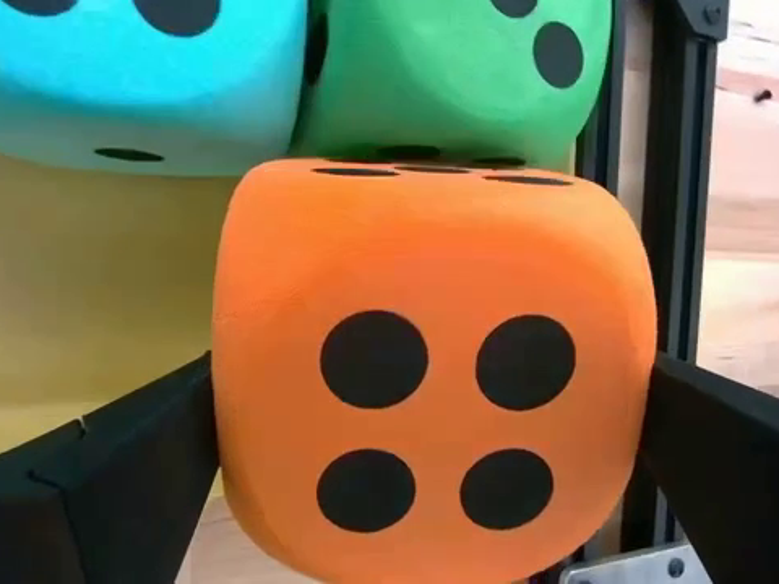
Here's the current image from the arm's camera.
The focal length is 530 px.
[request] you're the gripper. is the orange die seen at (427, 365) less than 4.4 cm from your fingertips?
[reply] Yep.
